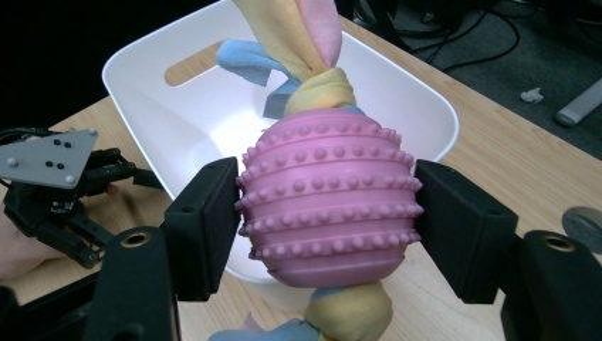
Question: Rotate the picture 90 degrees clockwise: which edge, bottom or top, is the smooth white plastic tub near column 195, row 122 now closer to?
A. bottom
B. top
Answer: B

Question: Hooking the smooth white plastic tub near column 195, row 122 and towing it rightward across the picture would take it which way, away from the centre or toward the centre?
A. away from the centre
B. toward the centre
Answer: B

